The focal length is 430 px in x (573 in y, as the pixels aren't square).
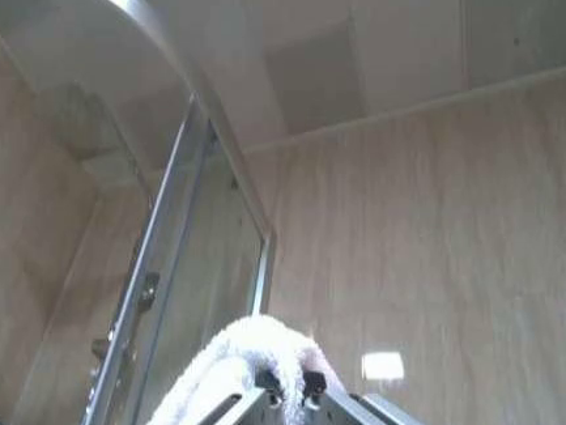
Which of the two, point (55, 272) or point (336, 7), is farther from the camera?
point (55, 272)

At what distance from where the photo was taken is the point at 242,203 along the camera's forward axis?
4.141ft

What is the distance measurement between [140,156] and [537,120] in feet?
4.44

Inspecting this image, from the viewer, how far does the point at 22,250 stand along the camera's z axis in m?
1.48

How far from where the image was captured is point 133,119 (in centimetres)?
160.9

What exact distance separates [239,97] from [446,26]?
68.3 centimetres

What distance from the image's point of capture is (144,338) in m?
0.77

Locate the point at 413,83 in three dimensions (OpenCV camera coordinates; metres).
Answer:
(0.421, -0.313, 1.420)

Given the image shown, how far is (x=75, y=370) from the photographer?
1384 mm

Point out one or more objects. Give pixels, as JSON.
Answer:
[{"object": "white towel", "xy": [235, 355]}]

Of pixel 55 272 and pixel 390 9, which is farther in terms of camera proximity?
pixel 55 272

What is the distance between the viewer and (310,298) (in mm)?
1227

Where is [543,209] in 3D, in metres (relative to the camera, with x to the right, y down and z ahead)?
(0.672, -0.004, 1.133)

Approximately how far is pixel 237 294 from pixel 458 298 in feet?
1.90

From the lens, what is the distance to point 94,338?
1.43 m

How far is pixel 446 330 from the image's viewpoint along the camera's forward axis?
1.05m

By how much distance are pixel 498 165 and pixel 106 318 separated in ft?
4.28

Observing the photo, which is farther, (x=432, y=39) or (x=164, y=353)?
(x=432, y=39)
